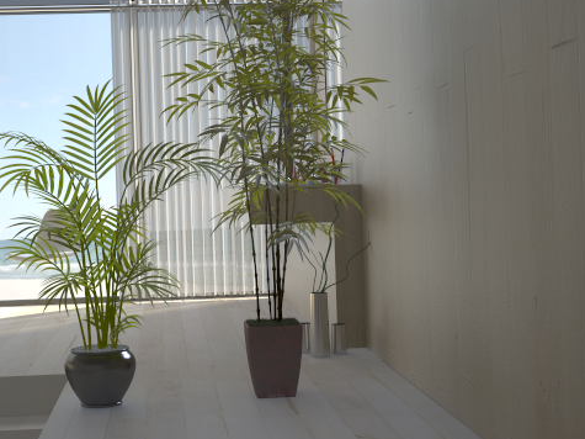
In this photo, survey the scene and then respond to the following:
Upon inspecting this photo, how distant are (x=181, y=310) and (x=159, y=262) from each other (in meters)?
0.66

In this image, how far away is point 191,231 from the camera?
7.56m

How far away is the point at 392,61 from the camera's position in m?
4.39

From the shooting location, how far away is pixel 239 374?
4555mm

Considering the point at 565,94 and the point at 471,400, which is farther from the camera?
the point at 471,400

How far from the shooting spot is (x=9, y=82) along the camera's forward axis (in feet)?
57.3

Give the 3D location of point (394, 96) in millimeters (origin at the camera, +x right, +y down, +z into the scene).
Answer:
(407, -491, 4372)

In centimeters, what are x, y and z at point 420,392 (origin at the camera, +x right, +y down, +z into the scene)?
(47, 64, 406)

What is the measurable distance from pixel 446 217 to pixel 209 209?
160 inches

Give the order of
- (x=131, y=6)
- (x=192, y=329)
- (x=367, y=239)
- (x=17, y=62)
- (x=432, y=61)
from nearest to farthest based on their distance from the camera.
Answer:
(x=432, y=61) → (x=367, y=239) → (x=192, y=329) → (x=131, y=6) → (x=17, y=62)

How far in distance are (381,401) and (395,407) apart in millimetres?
120

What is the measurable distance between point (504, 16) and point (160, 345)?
3005mm

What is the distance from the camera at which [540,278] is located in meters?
2.77

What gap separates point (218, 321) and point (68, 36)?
12213 millimetres

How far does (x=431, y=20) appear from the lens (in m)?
3.74

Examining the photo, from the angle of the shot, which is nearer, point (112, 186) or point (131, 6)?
point (131, 6)

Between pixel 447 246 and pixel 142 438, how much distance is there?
1.17 metres

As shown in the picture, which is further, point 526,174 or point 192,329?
point 192,329

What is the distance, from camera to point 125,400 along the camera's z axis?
405cm

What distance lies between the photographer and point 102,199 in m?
17.8

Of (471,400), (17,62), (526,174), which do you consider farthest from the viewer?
(17,62)

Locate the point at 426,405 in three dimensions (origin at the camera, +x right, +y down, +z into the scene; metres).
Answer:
(0.46, 0.64, 3.84)

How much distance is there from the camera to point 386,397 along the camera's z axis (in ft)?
13.1
